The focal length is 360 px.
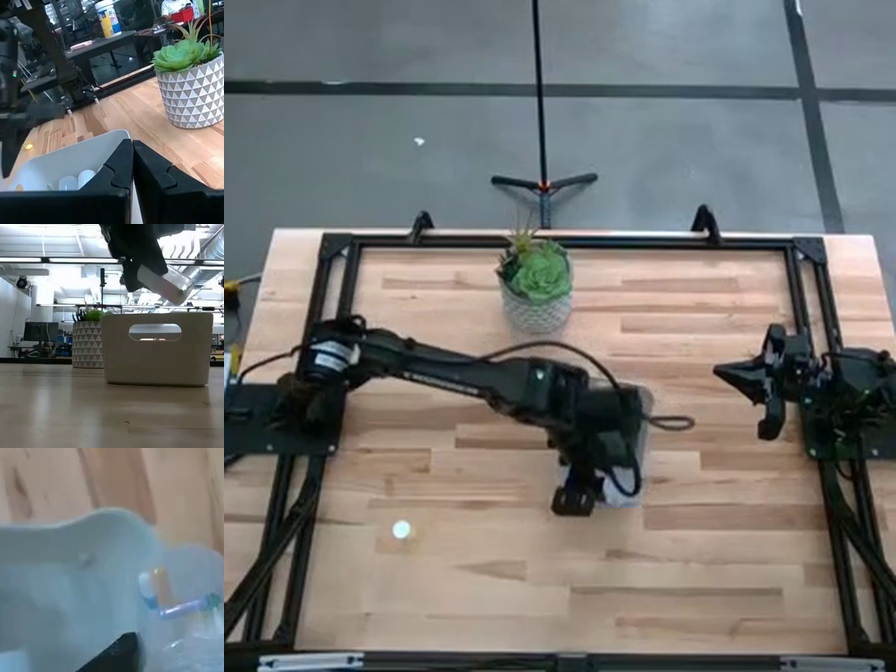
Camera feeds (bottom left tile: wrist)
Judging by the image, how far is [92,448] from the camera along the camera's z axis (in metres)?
0.244

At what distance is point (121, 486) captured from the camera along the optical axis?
0.242m

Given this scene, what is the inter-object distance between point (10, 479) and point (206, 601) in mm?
170

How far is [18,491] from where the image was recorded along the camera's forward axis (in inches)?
9.06

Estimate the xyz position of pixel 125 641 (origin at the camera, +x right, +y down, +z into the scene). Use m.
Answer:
(0.004, 0.022, 0.099)

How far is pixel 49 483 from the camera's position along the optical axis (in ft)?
0.770

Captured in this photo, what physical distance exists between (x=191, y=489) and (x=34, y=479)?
102 mm

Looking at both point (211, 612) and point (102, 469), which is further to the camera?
point (102, 469)

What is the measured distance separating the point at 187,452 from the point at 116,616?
0.126 metres

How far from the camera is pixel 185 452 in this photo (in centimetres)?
25.5

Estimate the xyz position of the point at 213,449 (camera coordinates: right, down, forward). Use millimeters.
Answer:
(74, -80, 260)

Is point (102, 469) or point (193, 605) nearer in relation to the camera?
point (193, 605)

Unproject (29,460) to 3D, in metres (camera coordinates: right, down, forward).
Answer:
(-0.048, -0.060, 0.236)

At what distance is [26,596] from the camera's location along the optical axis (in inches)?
8.46

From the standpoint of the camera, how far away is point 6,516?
226mm

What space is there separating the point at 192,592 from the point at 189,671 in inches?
1.01

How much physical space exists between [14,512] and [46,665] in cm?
9.2

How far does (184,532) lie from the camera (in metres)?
0.242

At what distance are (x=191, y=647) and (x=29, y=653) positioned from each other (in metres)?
0.142

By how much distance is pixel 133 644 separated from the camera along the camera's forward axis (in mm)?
97
